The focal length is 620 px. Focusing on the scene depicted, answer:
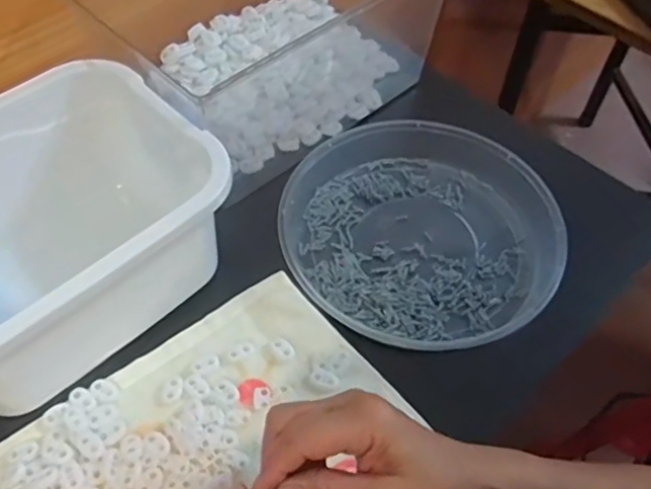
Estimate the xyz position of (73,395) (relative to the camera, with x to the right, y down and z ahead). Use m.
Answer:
(-0.187, 0.112, 0.450)

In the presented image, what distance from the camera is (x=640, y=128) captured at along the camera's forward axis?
1568mm

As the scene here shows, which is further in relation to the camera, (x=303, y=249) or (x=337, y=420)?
(x=303, y=249)

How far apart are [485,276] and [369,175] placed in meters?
0.15

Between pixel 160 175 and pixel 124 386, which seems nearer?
pixel 124 386

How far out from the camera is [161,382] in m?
0.46

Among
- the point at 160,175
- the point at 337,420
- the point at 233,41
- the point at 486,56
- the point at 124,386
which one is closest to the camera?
the point at 337,420

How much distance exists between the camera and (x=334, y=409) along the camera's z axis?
1.095ft

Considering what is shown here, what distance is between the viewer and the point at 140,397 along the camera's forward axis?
45.1cm

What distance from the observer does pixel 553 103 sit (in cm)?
174.6

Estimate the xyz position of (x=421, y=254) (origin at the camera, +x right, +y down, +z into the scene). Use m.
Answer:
(0.084, 0.010, 0.542)

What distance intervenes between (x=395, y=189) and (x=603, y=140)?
1.33 metres

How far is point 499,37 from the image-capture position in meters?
1.29

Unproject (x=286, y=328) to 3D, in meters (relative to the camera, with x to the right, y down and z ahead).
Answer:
(-0.031, 0.068, 0.491)

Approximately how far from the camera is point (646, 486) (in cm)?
39.5

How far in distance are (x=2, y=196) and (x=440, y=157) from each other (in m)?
0.39

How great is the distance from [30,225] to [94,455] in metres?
0.22

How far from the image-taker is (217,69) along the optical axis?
2.079 feet

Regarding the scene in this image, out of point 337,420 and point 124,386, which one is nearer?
point 337,420

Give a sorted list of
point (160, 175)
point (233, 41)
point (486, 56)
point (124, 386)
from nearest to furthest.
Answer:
point (124, 386), point (160, 175), point (233, 41), point (486, 56)

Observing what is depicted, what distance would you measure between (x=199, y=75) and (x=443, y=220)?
0.931 feet

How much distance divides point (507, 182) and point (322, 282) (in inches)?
7.81

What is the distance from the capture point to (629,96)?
62.29 inches
